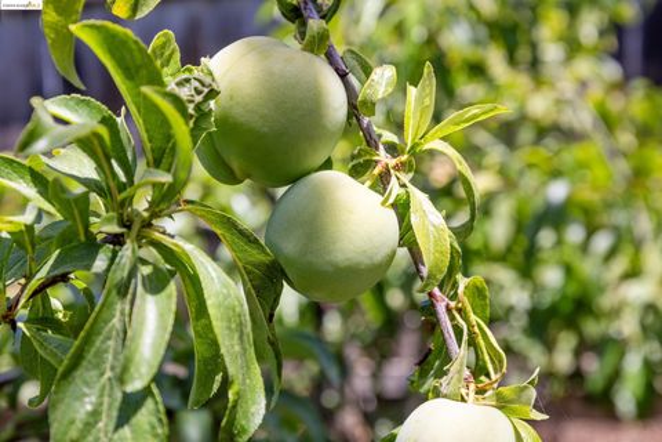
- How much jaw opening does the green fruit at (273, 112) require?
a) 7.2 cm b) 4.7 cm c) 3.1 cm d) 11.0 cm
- b) 4.7 cm
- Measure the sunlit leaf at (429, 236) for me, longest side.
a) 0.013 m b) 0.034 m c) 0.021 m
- b) 0.034 m
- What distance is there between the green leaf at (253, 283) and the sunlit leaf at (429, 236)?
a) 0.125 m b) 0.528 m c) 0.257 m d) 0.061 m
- d) 0.061 m
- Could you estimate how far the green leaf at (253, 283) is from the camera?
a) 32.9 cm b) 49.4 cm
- b) 49.4 cm
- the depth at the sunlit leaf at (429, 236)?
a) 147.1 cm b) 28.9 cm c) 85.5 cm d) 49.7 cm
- d) 49.7 cm
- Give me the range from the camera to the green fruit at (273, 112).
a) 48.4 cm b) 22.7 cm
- a) 48.4 cm
